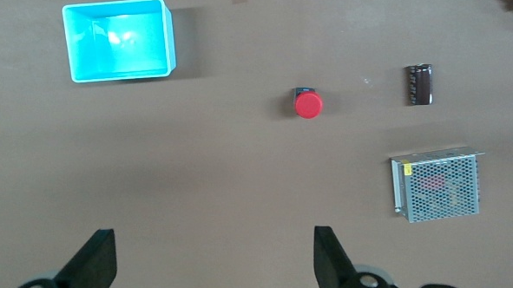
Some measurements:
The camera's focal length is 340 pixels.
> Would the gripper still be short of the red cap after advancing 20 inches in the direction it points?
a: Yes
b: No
b
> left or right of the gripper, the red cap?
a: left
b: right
b
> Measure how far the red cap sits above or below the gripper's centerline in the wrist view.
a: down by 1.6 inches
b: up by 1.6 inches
b
